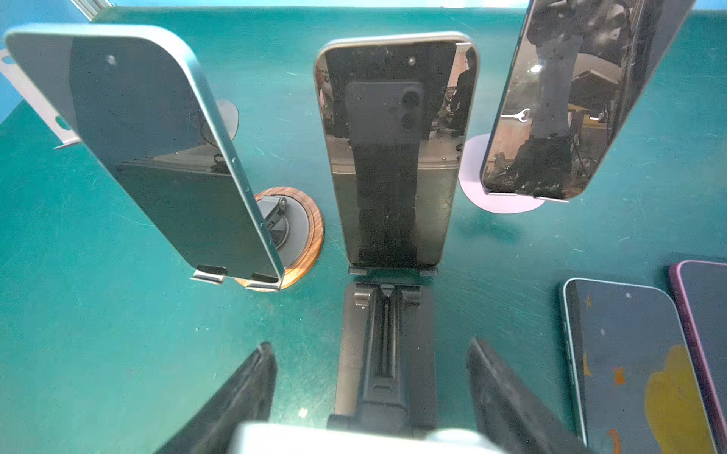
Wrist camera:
the phone at (395,86) depth from viewpoint	11.2 cm
the phone at (395,86) est. width	6.9 cm
